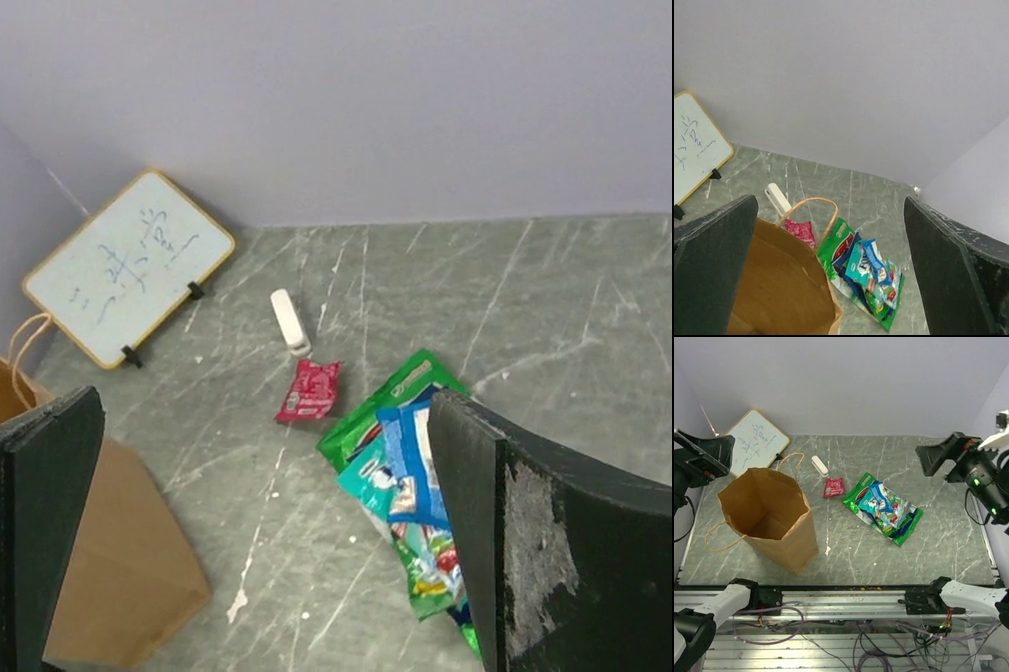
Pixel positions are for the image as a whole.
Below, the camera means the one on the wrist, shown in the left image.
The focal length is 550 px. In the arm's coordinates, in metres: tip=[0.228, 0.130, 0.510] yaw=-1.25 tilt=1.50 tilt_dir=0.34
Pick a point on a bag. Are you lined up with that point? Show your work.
Bag: at (409, 476)
Spot straight below the gripper: (460, 629)
Error right in the picture ~ -0.015 m
Error up in the picture ~ 0.111 m
Picture right, in the arm's axes = (cos(yaw), sin(yaw)) = (cos(-1.25), sin(-1.25)) = (0.315, -0.949)
Picture up, in the arm's axes = (-sin(yaw), cos(yaw)) = (0.949, 0.315)
Move = error right * picture right + error up * picture up = -0.015 * (0.315, -0.949) + 0.111 * (0.949, 0.315) = (0.101, 0.049) m
New position = tip + move = (0.228, 0.130) + (0.101, 0.049) = (0.329, 0.179) m
Distance to move = sqrt(0.101**2 + 0.049**2) = 0.112 m
Lined up (within 0.02 m)? 0.112 >= 0.02, so no
